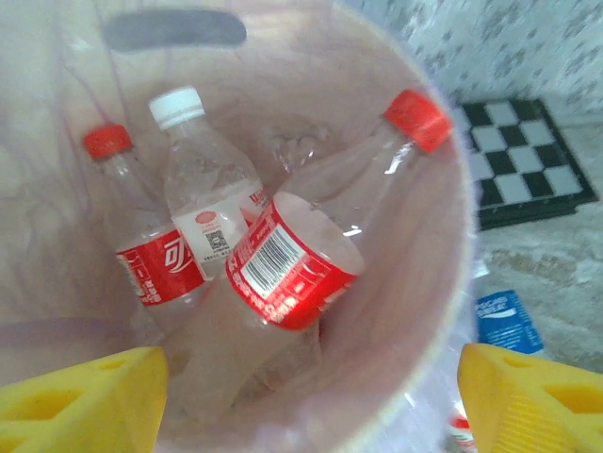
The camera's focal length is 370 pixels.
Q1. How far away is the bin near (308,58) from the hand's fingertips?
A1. 0.199 m

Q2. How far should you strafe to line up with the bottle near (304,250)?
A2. 0.003 m left

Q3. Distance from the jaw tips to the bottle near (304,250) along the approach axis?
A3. 0.085 m

